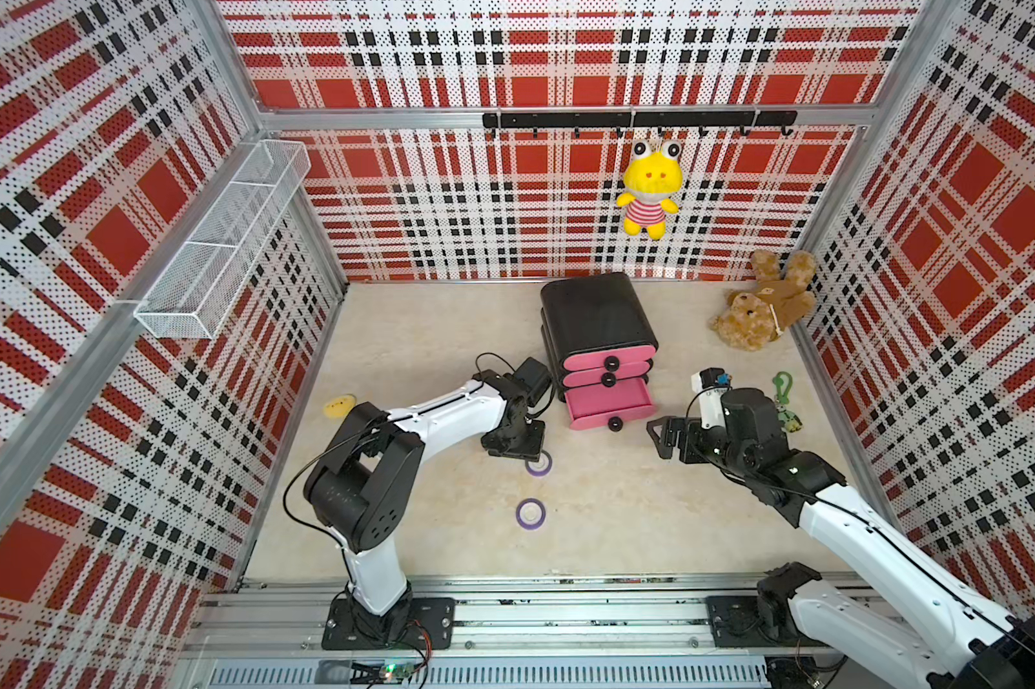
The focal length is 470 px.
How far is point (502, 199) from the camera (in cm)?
110.2
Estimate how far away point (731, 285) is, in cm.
126.8
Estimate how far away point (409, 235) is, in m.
1.186
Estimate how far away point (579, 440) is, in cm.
95.2
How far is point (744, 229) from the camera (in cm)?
117.1
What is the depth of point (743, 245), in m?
1.203
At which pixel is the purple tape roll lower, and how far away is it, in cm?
(531, 512), 86.6 cm
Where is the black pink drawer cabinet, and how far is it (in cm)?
(600, 337), 92.4 cm
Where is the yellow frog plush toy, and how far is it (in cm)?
(651, 180), 93.6 cm
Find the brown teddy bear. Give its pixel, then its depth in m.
(749, 319), 1.045 m
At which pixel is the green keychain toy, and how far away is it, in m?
(784, 379), 1.049 m
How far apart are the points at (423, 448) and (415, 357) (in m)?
0.634
